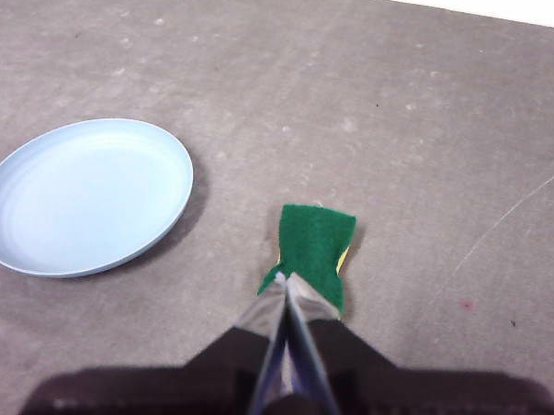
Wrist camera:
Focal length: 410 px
Q: Taking the surface at (275,227) as the closer one, how much farther is the surface at (154,112)?
A: about 11.4 cm
Q: Taking the surface at (473,291) as the closer one, how much farther is the surface at (487,179)?
A: about 8.1 cm
Q: Taking the surface at (261,332) as the closer one, how much farther is the surface at (113,363)?
A: about 22.8 cm
Q: depth of the surface at (296,129)
A: about 49.1 cm
